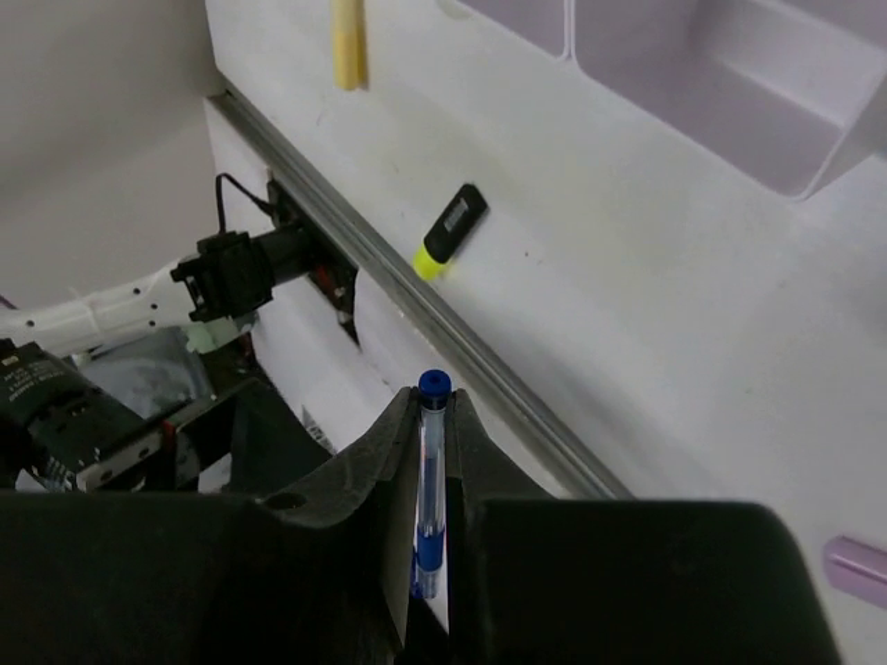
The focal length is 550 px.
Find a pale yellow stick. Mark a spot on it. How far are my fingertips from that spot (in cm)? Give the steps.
Where the fingertips would meet: pixel (434, 398), depth: about 14.9 cm
Pale yellow stick: pixel (349, 35), depth: about 40.5 cm
Forward = object depth - fingertip depth = 40.5 - 14.9 = 25.6 cm
Right of the fingertips: about -7.4 cm
Down from the fingertips: about -23.9 cm
Distance = sqrt(forward^2 + right^2 + down^2) = sqrt(25.6^2 + (-7.4)^2 + (-23.9)^2) = 35.8 cm
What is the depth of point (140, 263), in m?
0.863
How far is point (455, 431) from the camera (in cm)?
10.7
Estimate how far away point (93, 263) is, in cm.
81.4
